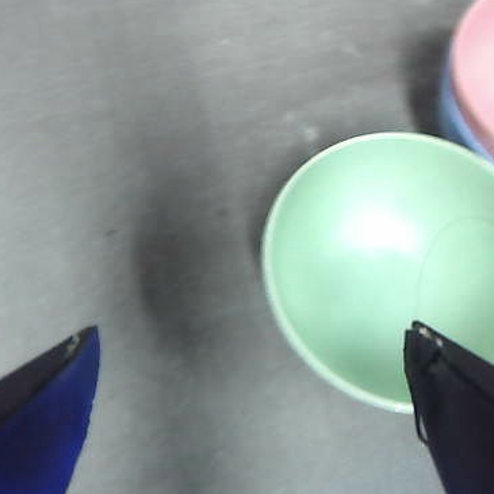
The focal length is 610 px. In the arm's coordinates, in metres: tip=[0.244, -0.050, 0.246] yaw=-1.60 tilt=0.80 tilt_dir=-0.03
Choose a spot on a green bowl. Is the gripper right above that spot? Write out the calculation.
Green bowl: pixel (406, 267)
Where the gripper would land: (255, 448)
Offset right in the picture ≈ 0.096 m
Offset up in the picture ≈ 0.105 m
Picture right, in the arm's axes = (cos(yaw), sin(yaw)) = (cos(-1.60), sin(-1.60)) = (-0.029, -1.000)
Picture up, in the arm's axes = (-sin(yaw), cos(yaw)) = (1.000, -0.029)
Move = offset right * picture right + offset up * picture up = 0.096 * (-0.029, -1.000) + 0.105 * (1.000, -0.029) = (0.102, -0.099) m
New position = tip + move = (0.244, -0.050) + (0.102, -0.099) = (0.346, -0.149) m
Length of the move = sqrt(0.102^2 + (-0.099)^2) = 0.142 m
Lined up (within 0.02 m)? 0.142 >= 0.02, so no
